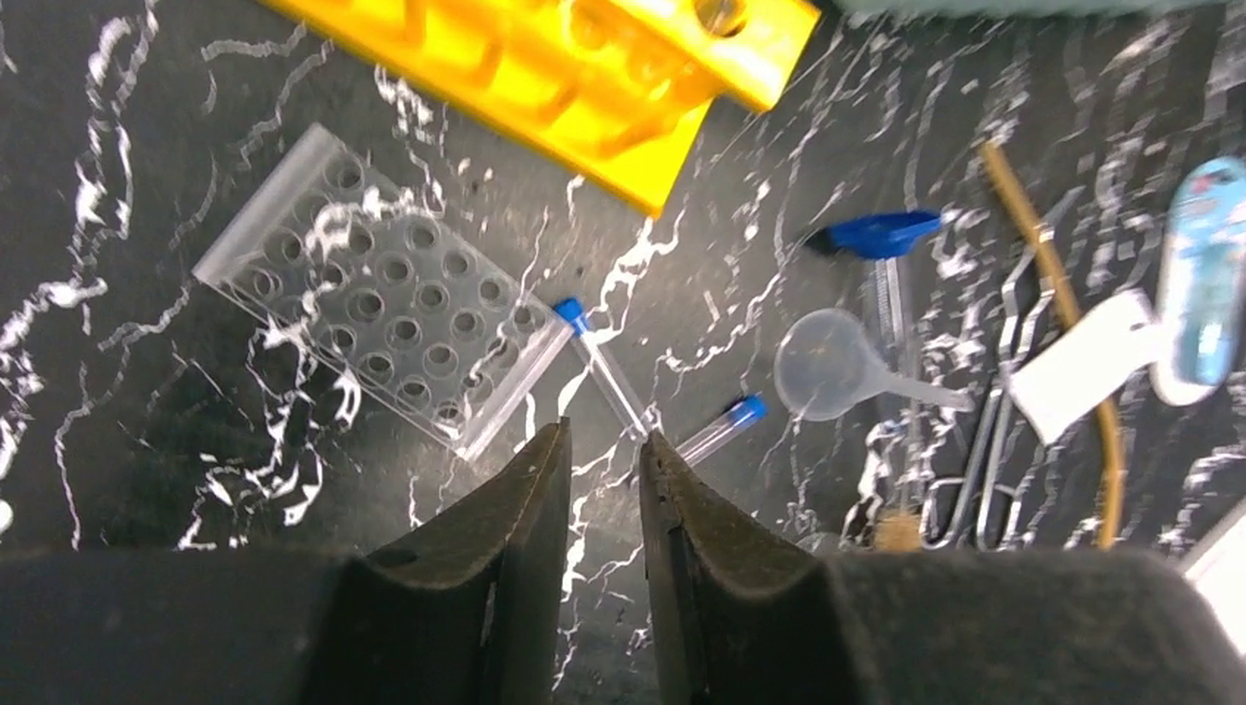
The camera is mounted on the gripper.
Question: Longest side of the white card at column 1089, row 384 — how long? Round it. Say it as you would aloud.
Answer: Ten centimetres.

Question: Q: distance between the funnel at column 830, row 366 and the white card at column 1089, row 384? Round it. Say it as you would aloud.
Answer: Nineteen centimetres.

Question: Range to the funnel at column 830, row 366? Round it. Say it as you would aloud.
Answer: Thirty-six centimetres.

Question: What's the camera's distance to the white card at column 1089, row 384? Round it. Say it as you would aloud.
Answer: Forty-one centimetres.

